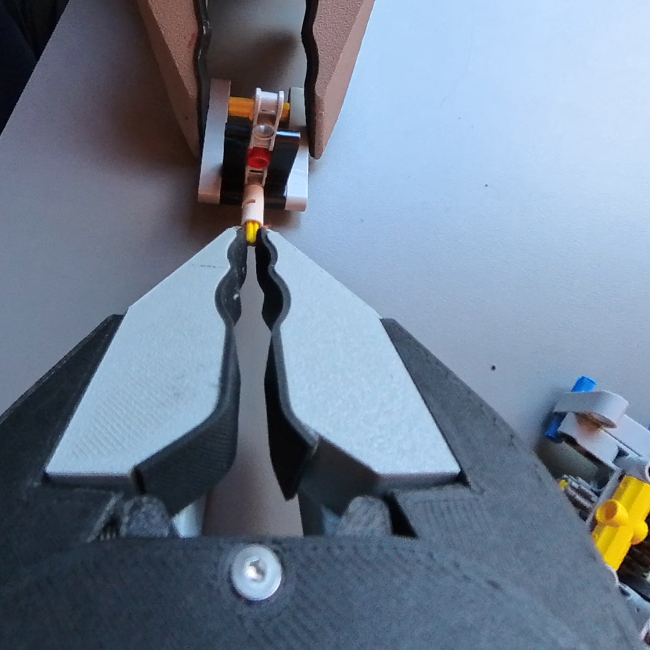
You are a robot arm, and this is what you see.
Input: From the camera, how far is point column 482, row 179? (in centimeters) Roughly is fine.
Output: 18cm
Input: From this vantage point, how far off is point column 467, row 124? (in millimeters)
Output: 182mm
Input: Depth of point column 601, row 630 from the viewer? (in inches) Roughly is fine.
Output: 2in
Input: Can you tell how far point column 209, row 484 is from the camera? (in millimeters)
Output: 78mm
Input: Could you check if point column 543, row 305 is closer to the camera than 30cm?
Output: yep
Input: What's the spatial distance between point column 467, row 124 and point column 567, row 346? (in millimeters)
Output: 95mm
